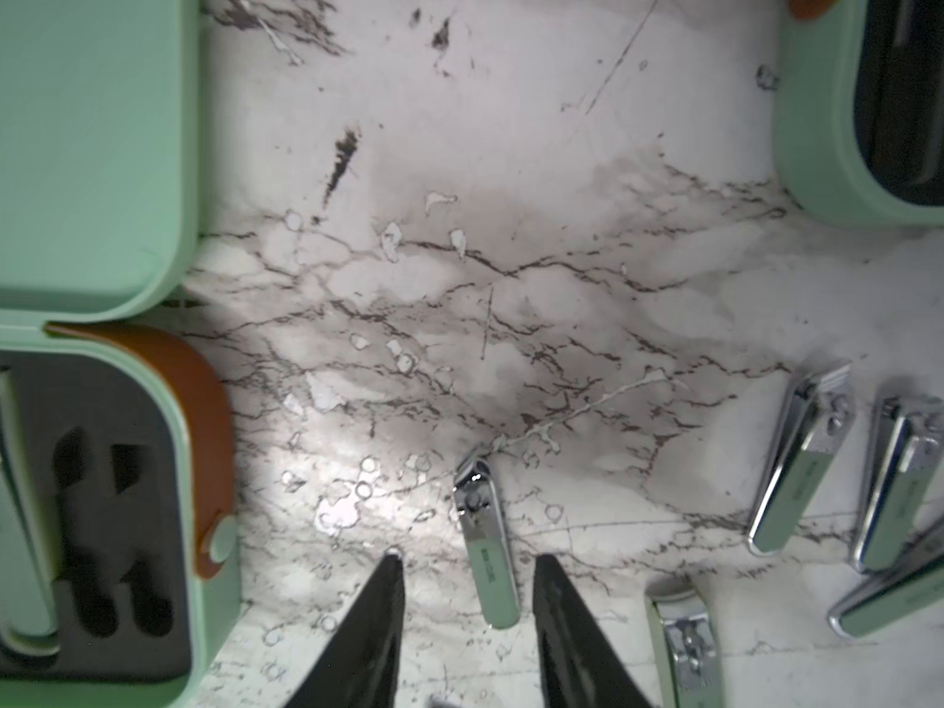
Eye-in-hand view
Operator: Listing them left to right as the camera sees them, which should I name first, the slim green nail clipper at x=8, y=517 or the small green clipper at x=911, y=427?
Robot: the slim green nail clipper
Operator: Moving from the small green clipper at x=911, y=427 to the slim green nail clipper at x=8, y=517, does the horizontal pixel coordinate increase?
Robot: no
